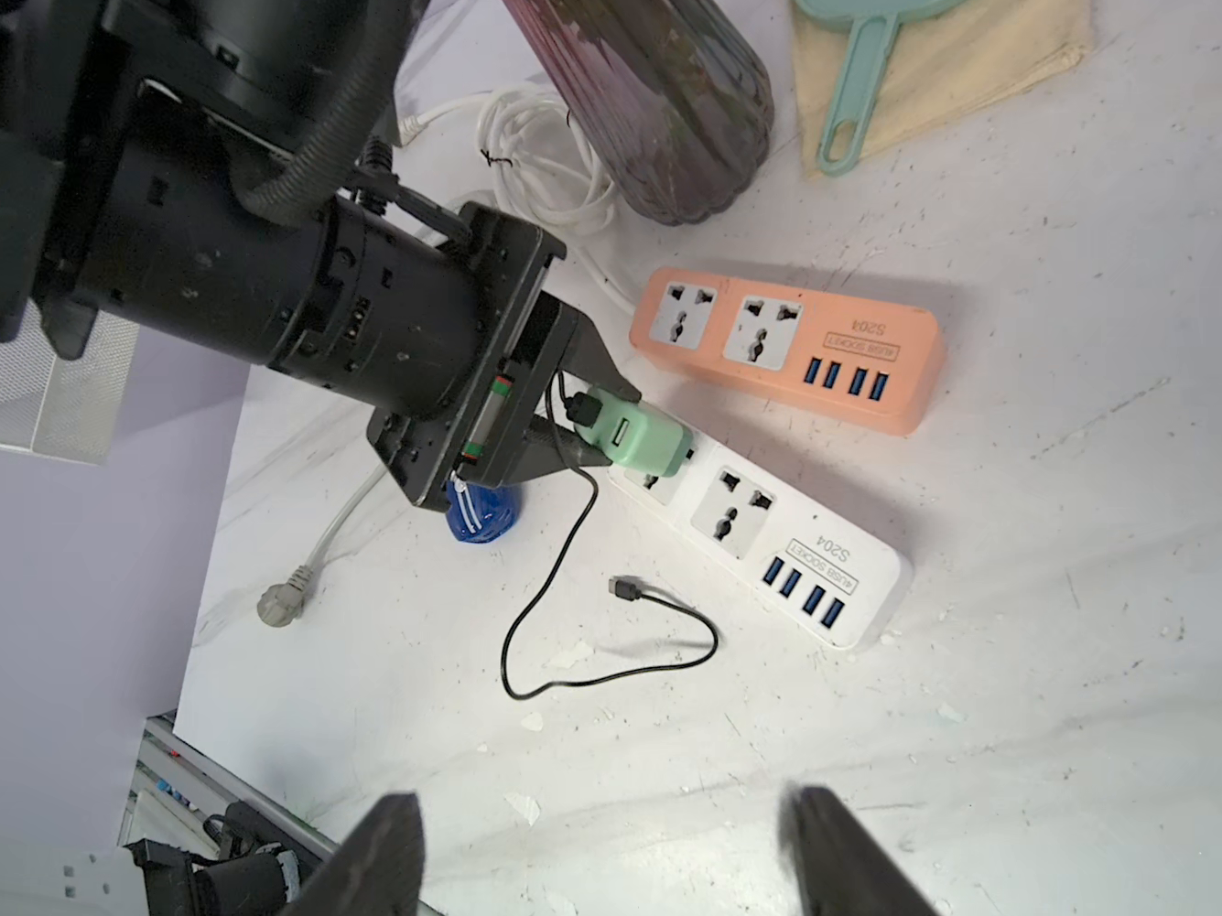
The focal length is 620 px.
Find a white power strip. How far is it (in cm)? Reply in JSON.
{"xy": [825, 575], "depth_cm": 28.3}
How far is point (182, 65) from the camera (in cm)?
14.9
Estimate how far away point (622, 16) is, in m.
0.288
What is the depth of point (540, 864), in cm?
36.8
